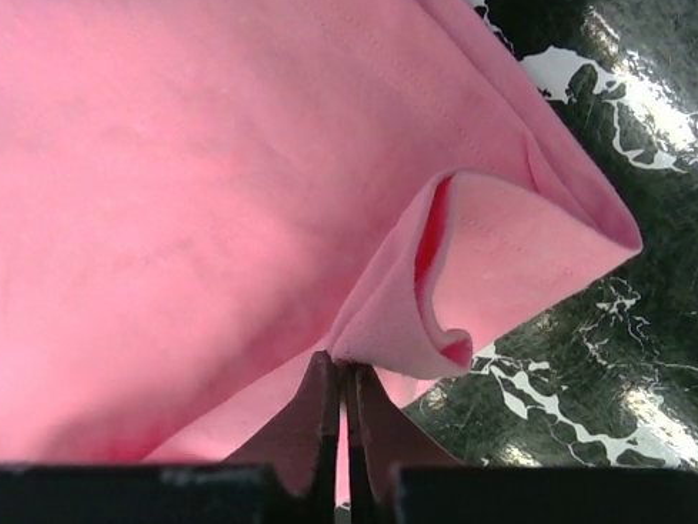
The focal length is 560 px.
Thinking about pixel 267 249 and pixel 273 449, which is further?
pixel 267 249

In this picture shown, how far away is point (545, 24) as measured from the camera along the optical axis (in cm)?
15.0

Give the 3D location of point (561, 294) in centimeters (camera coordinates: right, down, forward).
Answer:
(6.7, 1.0, 17.6)

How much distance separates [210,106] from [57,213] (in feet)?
0.30

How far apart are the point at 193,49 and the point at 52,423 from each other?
9.70 inches

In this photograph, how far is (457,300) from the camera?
0.610ft

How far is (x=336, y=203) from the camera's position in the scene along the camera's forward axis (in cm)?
19.3

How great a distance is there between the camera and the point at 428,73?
0.16 metres

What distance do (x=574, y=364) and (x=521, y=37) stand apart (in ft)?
0.38

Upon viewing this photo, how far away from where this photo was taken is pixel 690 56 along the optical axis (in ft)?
0.47

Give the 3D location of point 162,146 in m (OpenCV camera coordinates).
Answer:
(-0.066, -0.040, 0.199)

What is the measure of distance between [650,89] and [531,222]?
4.6 centimetres

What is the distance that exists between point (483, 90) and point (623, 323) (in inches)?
3.70

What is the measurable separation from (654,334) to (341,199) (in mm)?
116

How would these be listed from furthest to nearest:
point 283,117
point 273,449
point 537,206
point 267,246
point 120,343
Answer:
point 120,343
point 267,246
point 283,117
point 537,206
point 273,449

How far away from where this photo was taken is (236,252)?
8.46 inches

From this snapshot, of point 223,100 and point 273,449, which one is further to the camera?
point 223,100

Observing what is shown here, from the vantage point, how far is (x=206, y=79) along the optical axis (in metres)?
0.18

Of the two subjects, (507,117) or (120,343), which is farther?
(120,343)

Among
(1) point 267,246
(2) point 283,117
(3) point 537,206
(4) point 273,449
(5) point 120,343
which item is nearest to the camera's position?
(4) point 273,449

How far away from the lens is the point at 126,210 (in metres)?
0.22

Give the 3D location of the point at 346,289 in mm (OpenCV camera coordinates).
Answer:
(-1, 10, 211)

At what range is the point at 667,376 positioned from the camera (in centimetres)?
19.6
